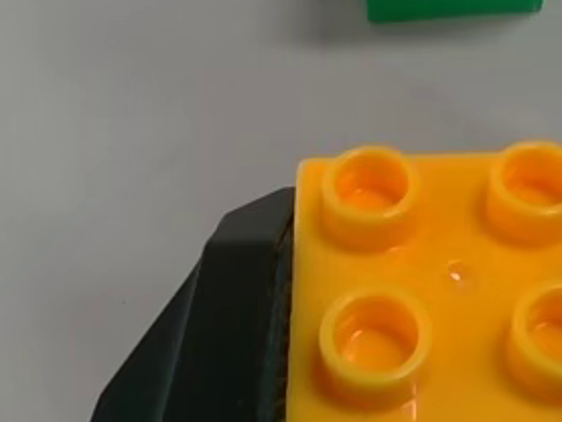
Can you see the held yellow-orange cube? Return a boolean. True
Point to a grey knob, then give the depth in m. There isn't a grey knob in this view.
